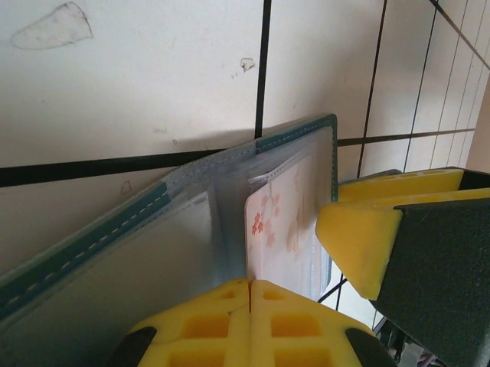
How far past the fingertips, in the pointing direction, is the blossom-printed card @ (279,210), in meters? That'd be 0.033 meters.
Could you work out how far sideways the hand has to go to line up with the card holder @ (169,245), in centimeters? About 2.3 centimeters left, I think.
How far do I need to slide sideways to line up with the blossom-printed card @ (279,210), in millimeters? It comes to 13 millimeters right.
